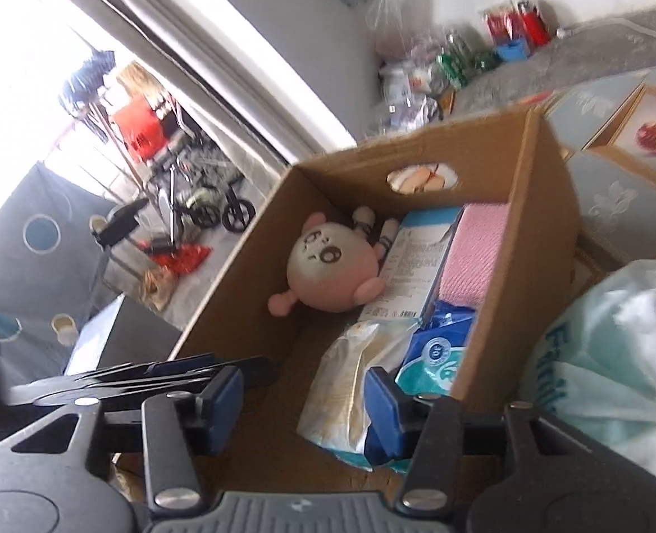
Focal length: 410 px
Less than 0.1 meters from the camera: is that where the spot at pixel (523, 147) is? Write 1 for yes and 0 for no.
=> 0
Less than 0.8 meters from the camera: is that where the spot at pixel (67, 48) is? Write 1 for yes and 0 for no.
=> 0
Less than 0.3 meters from the camera: is that where the white plastic bag @ (633, 363) is? Write 1 for yes and 0 for no.
=> 1
Less than 1 meter from the camera: is that where the spot at pixel (180, 195) is? Write 1 for yes and 0 for no.
=> 0
Less than 0.24 meters from the camera: is that where the spot at pixel (595, 83) is? Write 1 for yes and 0 for no.
=> 0
Less than 0.55 meters from the camera: is that where the spot at pixel (397, 210) is? Write 1 for yes and 0 for no.
=> 1
